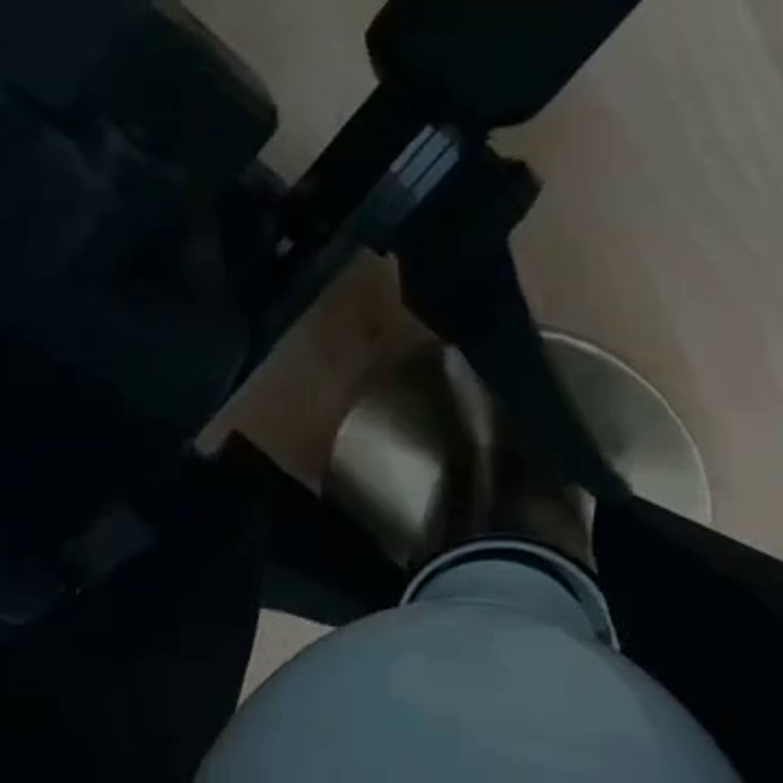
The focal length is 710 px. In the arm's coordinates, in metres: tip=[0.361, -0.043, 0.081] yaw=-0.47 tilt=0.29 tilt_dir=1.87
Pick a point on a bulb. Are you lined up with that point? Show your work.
Bulb: at (464, 697)
Where the gripper would land: (427, 515)
Offset right in the picture ≈ 0.009 m
Offset up in the picture ≈ -0.001 m
Picture right, in the arm's axes = (cos(yaw), sin(yaw)) = (cos(-0.47), sin(-0.47)) = (0.892, -0.453)
Picture up, in the arm's axes = (-sin(yaw), cos(yaw)) = (0.453, 0.892)
Move = offset right × picture right + offset up × picture up = 0.009 × (0.892, -0.453) + (-0.001) × (0.453, 0.892) = (0.008, -0.005) m
New position = tip + move = (0.361, -0.043) + (0.008, -0.005) = (0.369, -0.048) m
Distance to move = √(0.008² + (-0.005)²) = 0.009 m
Lined up (within 0.02 m)? 0.009 < 0.02, so yes
